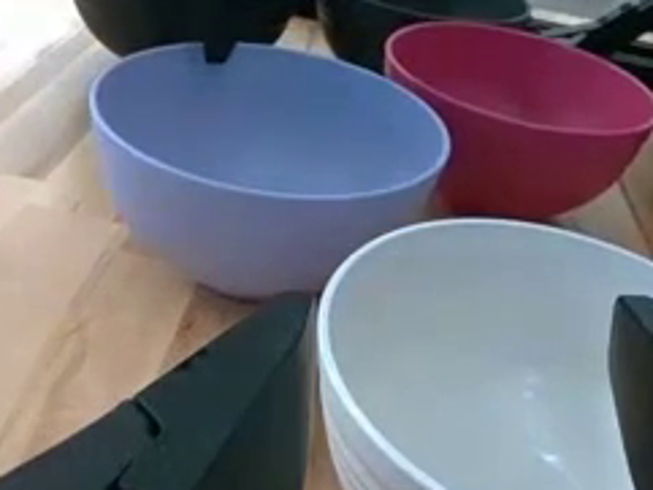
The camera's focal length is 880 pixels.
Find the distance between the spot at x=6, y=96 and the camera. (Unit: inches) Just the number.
20.1
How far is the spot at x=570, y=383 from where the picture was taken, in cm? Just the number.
32.5
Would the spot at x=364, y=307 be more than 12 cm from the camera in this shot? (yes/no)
yes
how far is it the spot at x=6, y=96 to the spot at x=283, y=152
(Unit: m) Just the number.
0.175
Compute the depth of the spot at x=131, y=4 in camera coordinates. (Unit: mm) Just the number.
501
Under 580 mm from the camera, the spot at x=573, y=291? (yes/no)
yes
